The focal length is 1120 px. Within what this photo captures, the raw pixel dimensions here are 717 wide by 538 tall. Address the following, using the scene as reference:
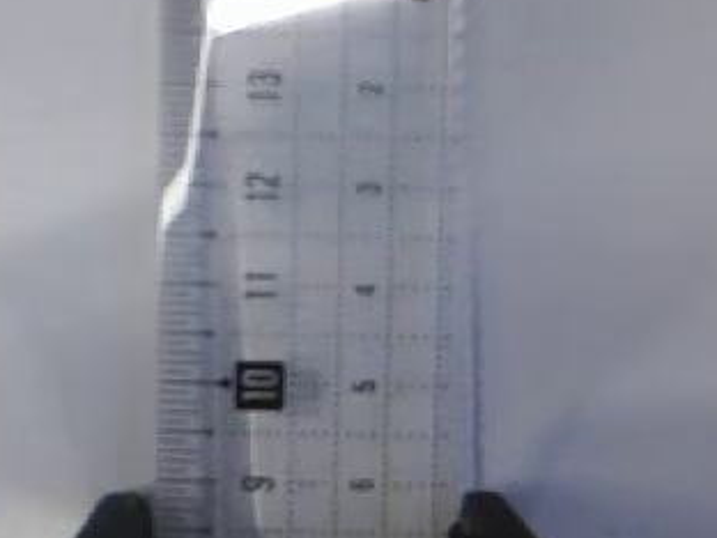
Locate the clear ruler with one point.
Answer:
(313, 355)

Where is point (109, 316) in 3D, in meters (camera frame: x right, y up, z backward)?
(-0.026, -0.005, -0.118)

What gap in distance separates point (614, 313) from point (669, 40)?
29mm

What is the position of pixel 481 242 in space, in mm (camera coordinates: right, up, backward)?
(13, 3, -120)

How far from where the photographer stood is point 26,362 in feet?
0.389

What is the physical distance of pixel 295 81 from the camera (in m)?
0.112

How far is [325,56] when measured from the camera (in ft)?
0.368

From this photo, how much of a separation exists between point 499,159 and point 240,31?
3.0cm

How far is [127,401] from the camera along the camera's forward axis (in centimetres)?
11.9

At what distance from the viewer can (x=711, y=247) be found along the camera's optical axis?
12.1 centimetres

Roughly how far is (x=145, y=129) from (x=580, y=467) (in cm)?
5.9

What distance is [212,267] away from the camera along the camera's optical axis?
11.3 cm

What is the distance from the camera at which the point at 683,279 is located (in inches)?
4.79

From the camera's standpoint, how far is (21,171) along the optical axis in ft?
0.379
